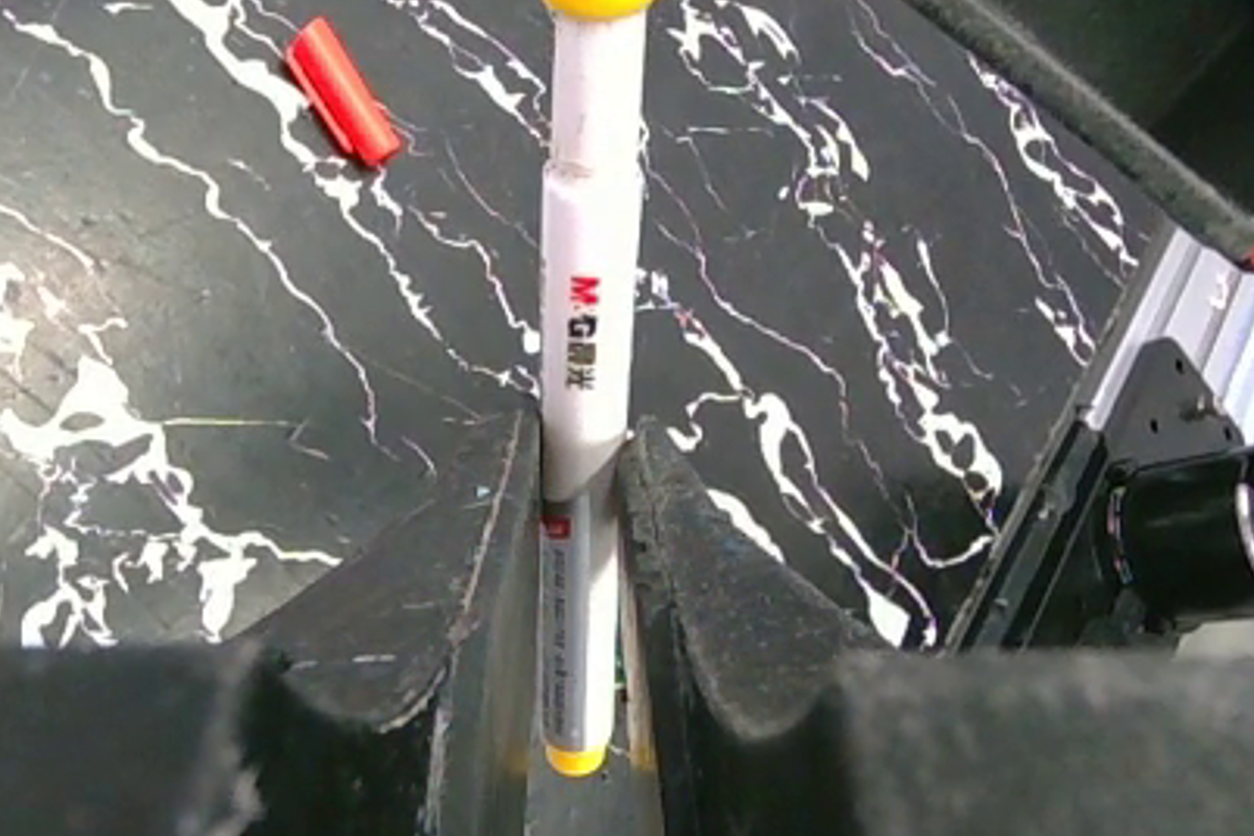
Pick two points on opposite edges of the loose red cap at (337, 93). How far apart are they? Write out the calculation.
Physical size ≈ 4.2 cm
Edges: (298, 32), (384, 165)
Size in the image = √((384 - 298)² + (165 - 32)²) = 158 px
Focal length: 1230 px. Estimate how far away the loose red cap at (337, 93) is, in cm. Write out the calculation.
Depth = focal length · physical size / size in the image = 1230 · 4.2 / 158 = 32.7 cm
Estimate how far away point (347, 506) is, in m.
0.309
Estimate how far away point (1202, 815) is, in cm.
3.1
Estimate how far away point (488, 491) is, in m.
0.117
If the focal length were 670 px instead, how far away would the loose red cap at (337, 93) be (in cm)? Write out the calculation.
Depth = focal length · physical size / size in the image = 670 · 4.2 / 158 = 17.8 cm
